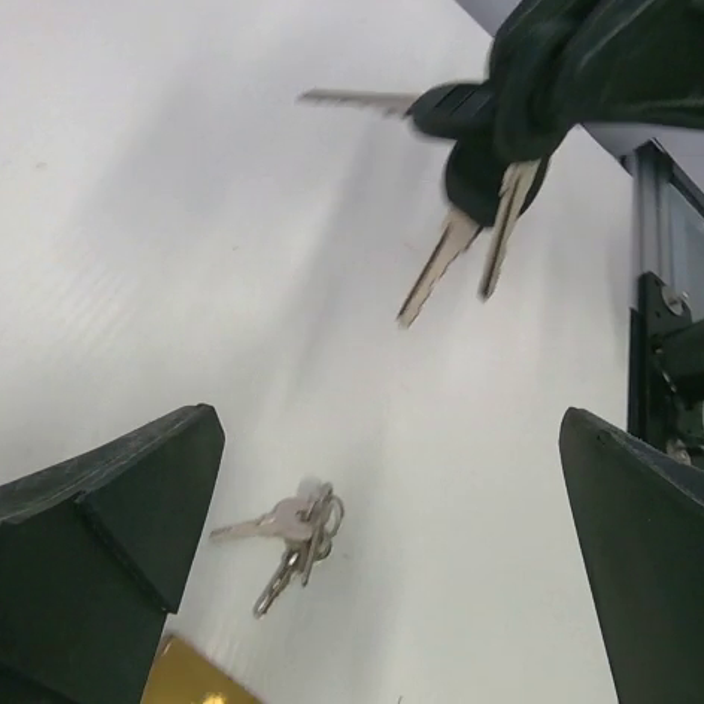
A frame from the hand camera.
**Tell me how far the end effector's fingertips are from the padlock seen at (200, 676). Give it in m. Digits only.**
0.119

